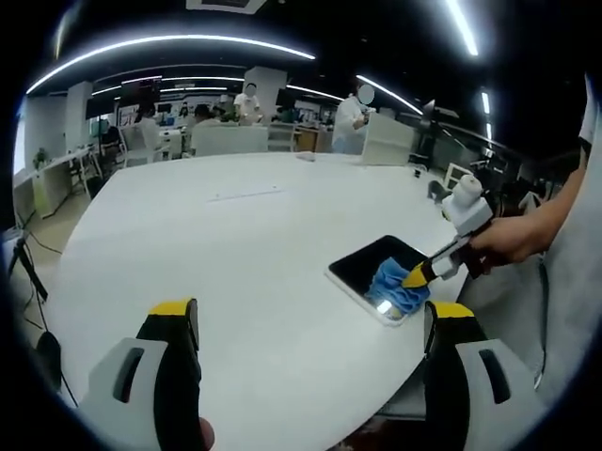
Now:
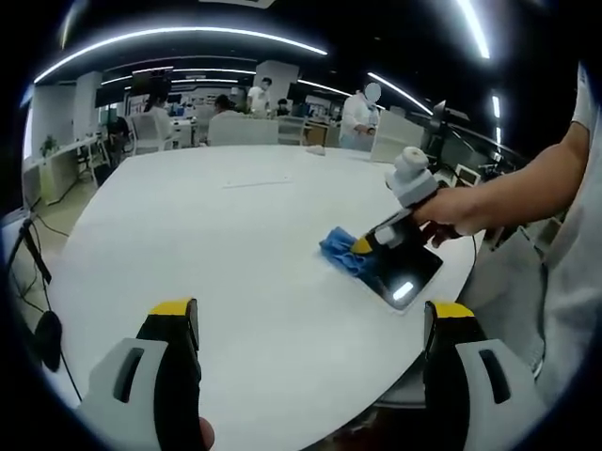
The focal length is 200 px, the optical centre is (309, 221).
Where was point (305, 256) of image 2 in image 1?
[302, 268]
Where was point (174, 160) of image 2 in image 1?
[164, 171]
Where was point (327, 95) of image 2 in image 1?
[317, 99]
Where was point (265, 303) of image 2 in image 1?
[261, 319]
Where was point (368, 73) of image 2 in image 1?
[356, 76]
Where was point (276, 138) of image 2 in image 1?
[265, 145]
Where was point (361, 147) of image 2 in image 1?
[352, 150]
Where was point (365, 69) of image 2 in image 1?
[354, 72]
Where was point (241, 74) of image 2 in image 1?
[230, 81]
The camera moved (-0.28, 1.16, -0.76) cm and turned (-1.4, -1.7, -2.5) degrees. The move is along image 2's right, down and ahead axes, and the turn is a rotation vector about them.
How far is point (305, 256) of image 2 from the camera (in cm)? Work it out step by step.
Match in image 1: (302, 268)
Lens distortion: small
Without the rotation = (302, 268) rotated by (1.4, 1.7, 2.5) degrees = (306, 263)
Disparity in y = 263 - 256 = 7 px, too small to triangulate
Depth by eye ≈ 36.5 cm
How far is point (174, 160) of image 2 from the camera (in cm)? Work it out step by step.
Match in image 1: (164, 171)
Lens distortion: too large to triangulate
Depth by eye ≈ 82.1 cm
